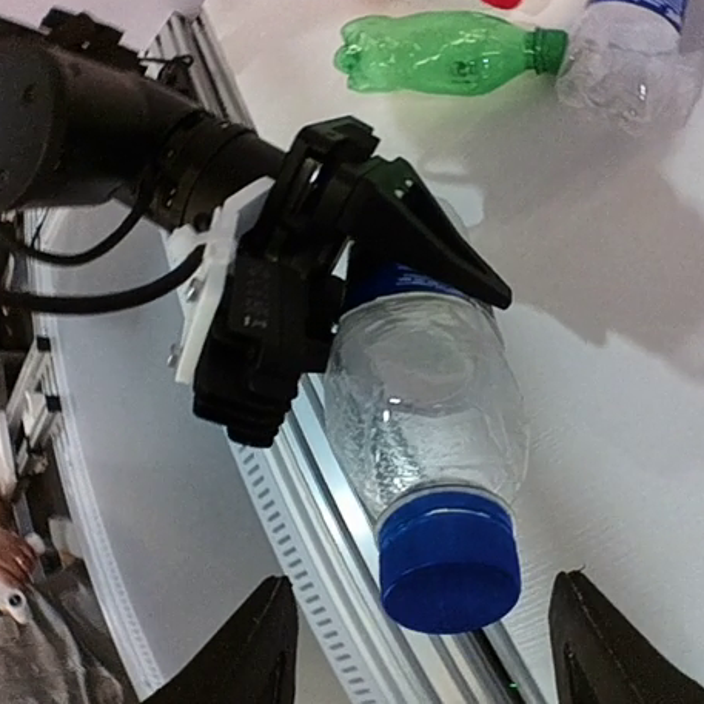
> Right or left? Which way must the blue-labelled bottle at column 638, row 26 be moved for it to appear horizontally centred in the photo?
[a] left
[b] right
a
> Is the end effector offset to the right relative to the green bottle at column 438, row 48?
[a] No
[b] Yes
a
